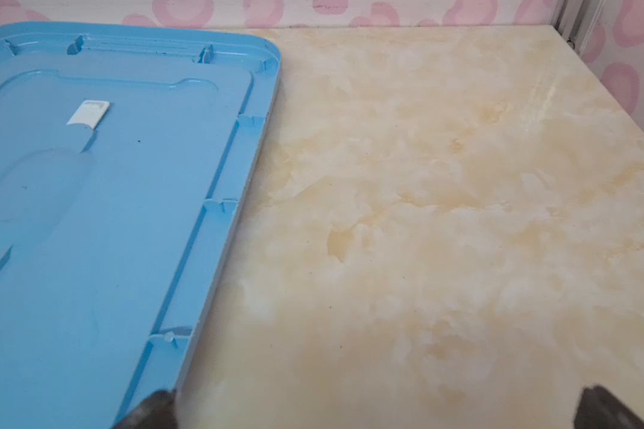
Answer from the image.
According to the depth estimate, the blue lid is twenty-two centimetres from the camera.
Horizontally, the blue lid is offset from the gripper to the left.
